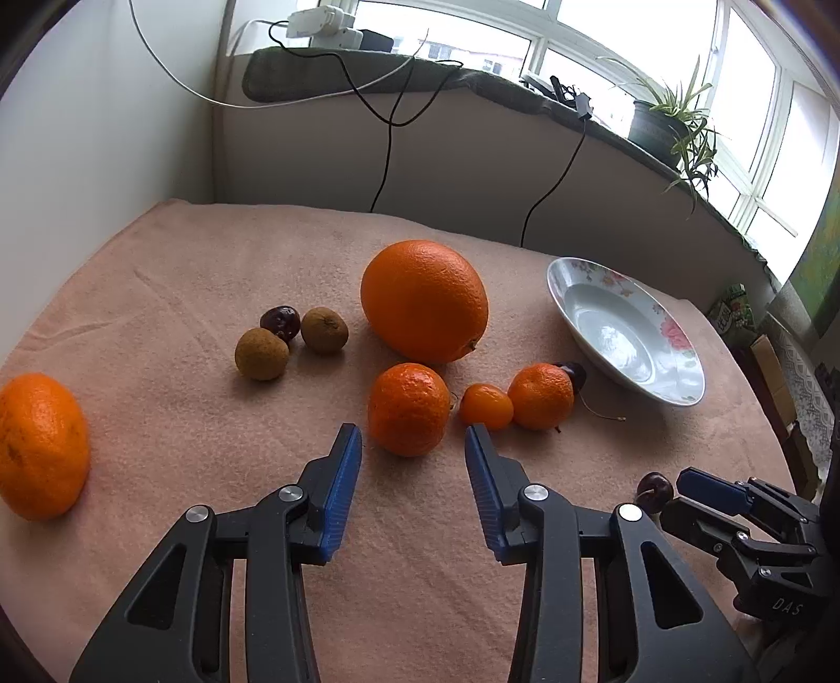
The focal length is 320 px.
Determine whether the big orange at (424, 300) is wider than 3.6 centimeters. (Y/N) Y.
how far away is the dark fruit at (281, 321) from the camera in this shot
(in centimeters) That's 16.9 centimeters.
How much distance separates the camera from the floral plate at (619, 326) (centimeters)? The depth is 26.8 centimeters.
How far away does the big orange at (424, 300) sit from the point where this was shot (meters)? That's 0.155 meters.
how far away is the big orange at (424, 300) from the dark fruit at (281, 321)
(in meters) That's roughly 0.080 meters.
